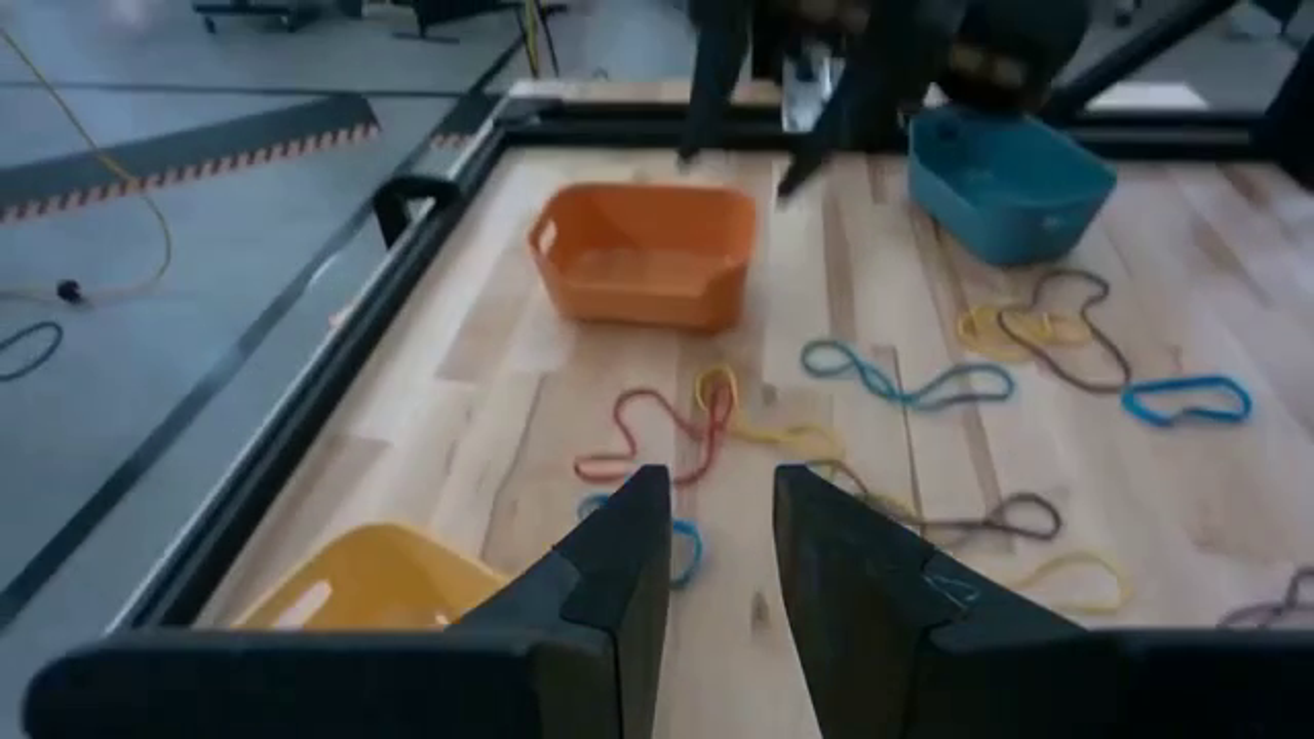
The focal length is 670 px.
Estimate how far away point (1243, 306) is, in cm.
45.9
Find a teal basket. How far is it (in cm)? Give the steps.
Position in the image: (1011, 185)
Endpoints: (912, 125), (1080, 235)
Apparent size = √((1080 − 912)² + (235 − 125)²) = 201 px
True size ≈ 16.4 cm
Distance from the camera = focal length × true size / apparent size = 670 × 16.4 / 201 = 54.7 cm
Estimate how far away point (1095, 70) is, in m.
0.573
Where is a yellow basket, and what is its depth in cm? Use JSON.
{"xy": [384, 581], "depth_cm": 30.6}
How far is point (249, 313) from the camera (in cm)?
193.3
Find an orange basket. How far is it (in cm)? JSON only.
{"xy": [641, 247], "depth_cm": 52.9}
